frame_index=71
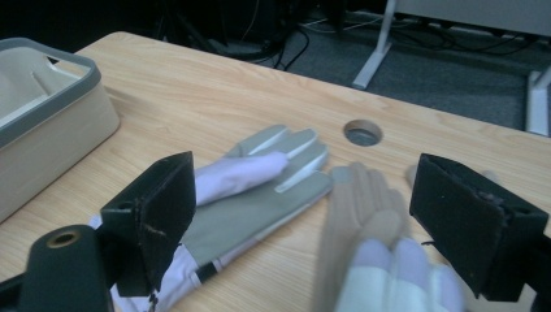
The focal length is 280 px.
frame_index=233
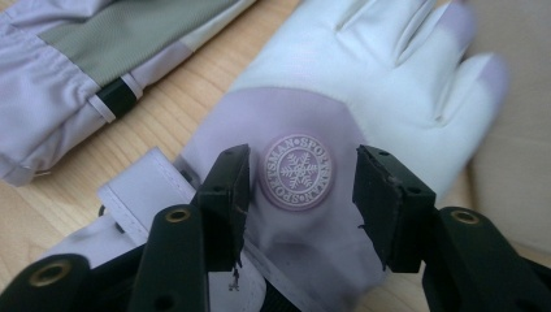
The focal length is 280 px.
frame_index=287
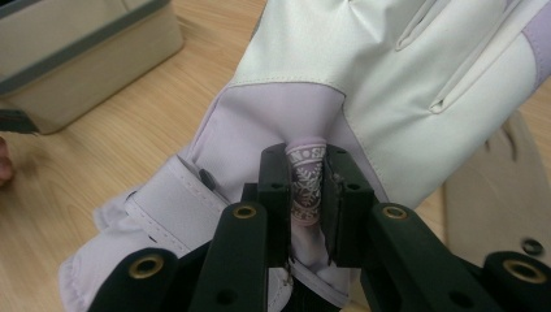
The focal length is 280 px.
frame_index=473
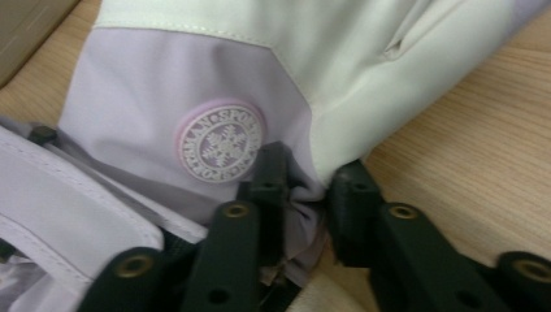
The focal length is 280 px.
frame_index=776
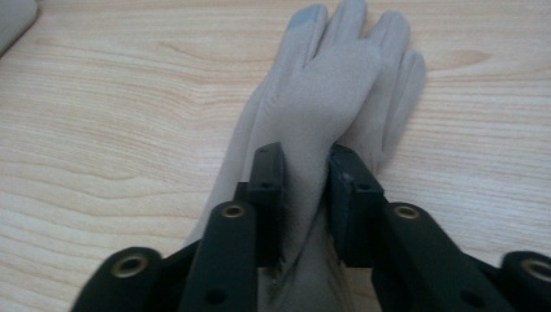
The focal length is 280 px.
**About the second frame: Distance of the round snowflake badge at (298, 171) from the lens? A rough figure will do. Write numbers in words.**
nine centimetres

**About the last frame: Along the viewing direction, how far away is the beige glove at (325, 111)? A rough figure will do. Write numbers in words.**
nine centimetres

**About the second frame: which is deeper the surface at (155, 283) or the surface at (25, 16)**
the surface at (25, 16)

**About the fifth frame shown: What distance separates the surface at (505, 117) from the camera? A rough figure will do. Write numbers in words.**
twelve centimetres

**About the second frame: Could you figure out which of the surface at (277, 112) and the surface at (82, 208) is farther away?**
the surface at (82, 208)

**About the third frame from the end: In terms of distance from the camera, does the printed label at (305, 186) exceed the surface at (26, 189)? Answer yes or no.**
no

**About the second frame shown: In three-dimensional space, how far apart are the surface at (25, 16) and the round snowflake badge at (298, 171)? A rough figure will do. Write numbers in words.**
nineteen centimetres

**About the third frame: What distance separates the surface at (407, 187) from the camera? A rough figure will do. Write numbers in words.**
thirteen centimetres

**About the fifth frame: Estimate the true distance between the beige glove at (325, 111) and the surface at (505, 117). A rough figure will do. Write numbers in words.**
nine centimetres

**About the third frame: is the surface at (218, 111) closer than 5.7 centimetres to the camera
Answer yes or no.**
no

